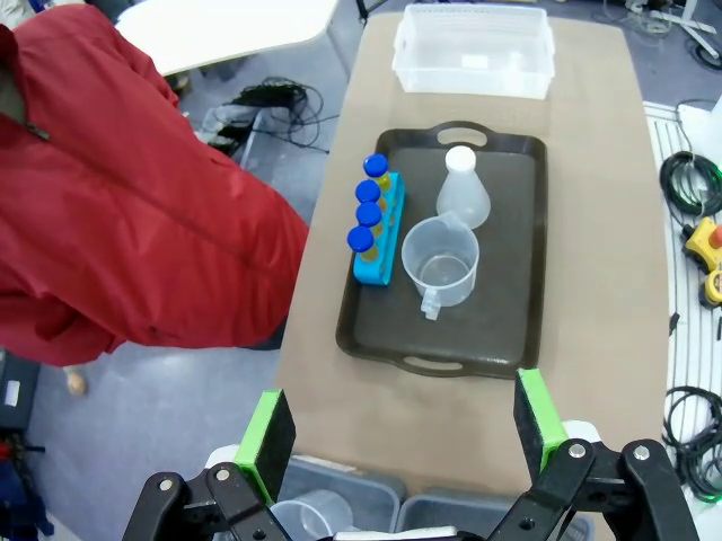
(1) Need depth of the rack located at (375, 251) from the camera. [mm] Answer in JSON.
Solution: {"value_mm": 571}
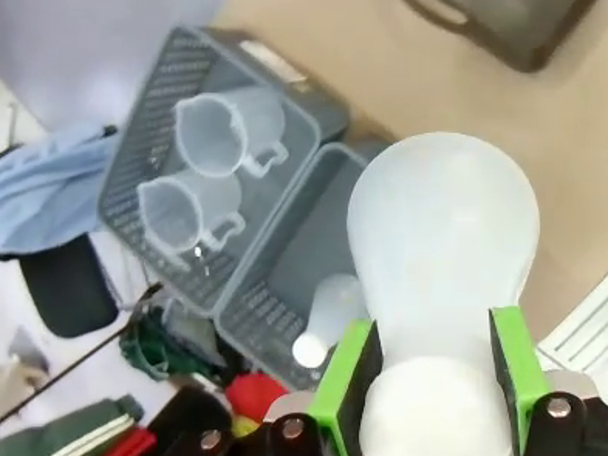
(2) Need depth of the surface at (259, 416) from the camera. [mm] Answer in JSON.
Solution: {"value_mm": 1842}
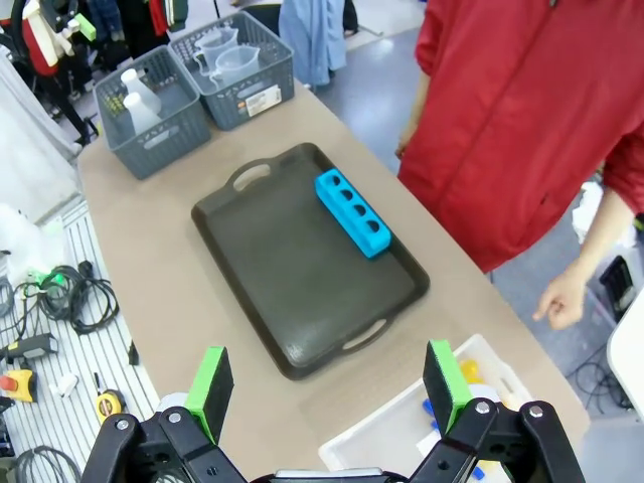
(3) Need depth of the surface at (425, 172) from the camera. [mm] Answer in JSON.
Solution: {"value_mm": 737}
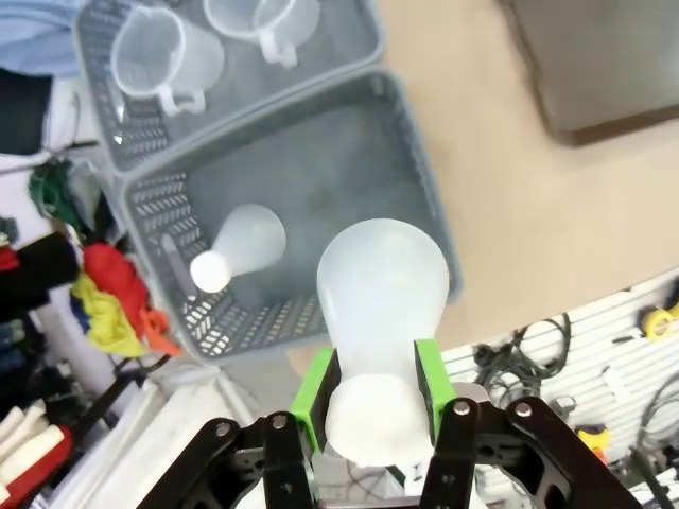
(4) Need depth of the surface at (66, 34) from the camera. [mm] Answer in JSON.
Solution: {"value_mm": 899}
